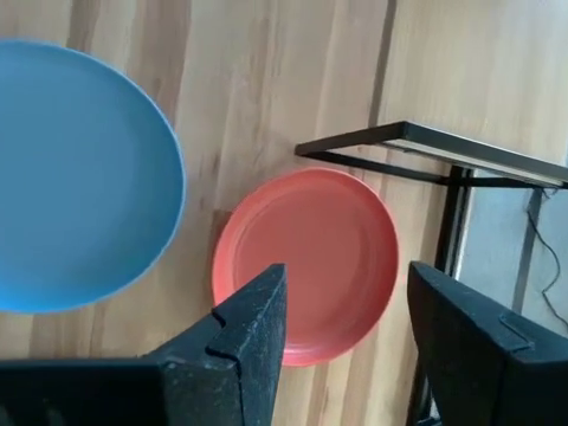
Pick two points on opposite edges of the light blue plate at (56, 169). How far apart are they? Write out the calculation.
True size ≈ 19.8 cm
Opposite edges: (56, 46), (56, 310)
Apparent size = 310 - 46 = 264 px
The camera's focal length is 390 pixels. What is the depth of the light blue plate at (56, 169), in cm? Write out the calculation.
Depth = focal length × true size / apparent size = 390 × 19.8 / 264 = 29.2 cm
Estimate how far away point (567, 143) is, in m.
0.329
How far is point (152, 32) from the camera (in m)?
0.324
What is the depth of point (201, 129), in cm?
35.0
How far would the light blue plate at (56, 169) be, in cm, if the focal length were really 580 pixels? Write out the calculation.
Depth = focal length × true size / apparent size = 580 × 19.8 / 264 = 43.5 cm
